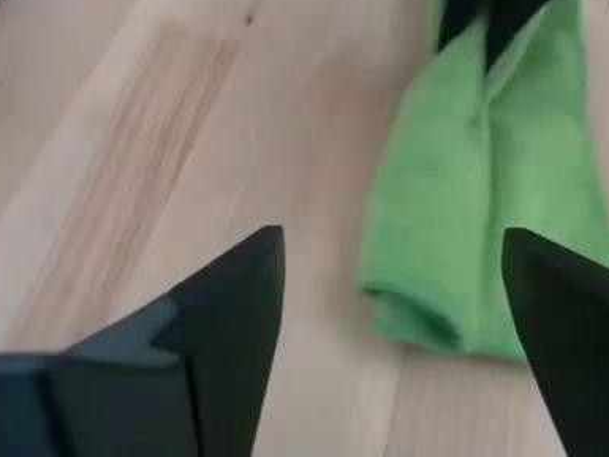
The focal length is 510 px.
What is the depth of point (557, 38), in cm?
25.0
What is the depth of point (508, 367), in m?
0.184
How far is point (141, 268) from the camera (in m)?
0.169
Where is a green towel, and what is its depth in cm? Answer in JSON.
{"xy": [489, 163], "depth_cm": 20.6}
